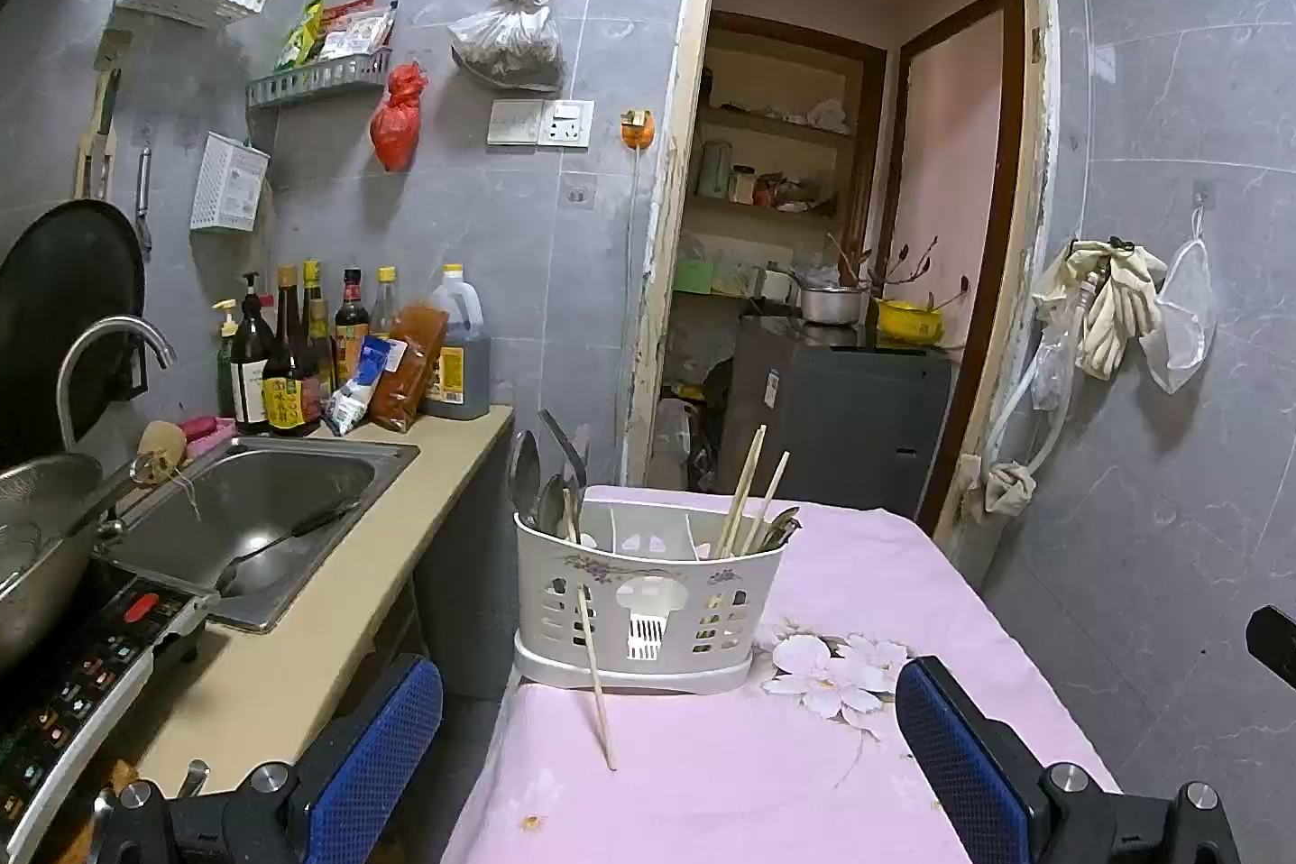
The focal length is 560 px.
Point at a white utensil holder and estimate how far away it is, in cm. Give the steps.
Position in the image: (670, 616)
Edges: (519, 591), (764, 601)
Span in the image = sqrt((764 - 519)^2 + (601 - 591)^2) = 245 px
Actual span: about 17.3 cm
Distance = focal length * actual span / span in the image = 560 * 17.3 / 245 = 39.5 cm
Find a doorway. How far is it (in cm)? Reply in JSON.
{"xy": [886, 132], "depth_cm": 171.5}
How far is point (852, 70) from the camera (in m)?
1.699
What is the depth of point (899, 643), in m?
0.493
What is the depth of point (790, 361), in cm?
133.3
